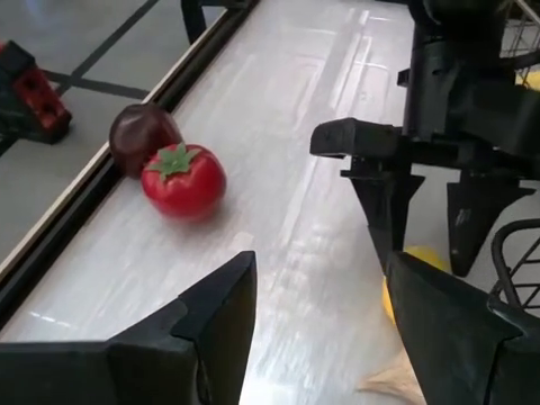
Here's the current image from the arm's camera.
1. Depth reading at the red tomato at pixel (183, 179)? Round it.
30 centimeters
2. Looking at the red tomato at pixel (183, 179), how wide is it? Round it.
7 centimeters
